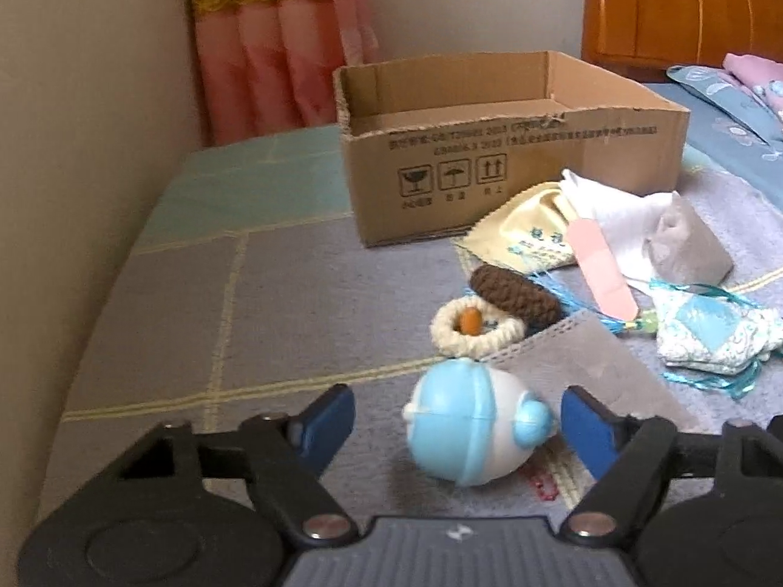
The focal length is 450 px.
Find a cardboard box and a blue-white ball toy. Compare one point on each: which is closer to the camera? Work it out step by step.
Cardboard box: at (513, 145), depth: about 26.8 cm
Blue-white ball toy: at (471, 425), depth: about 14.0 cm
Comparison: 14.0 < 26.8
Closer: blue-white ball toy
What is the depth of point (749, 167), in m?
0.70
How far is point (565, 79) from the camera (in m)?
0.46
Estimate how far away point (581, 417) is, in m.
0.12
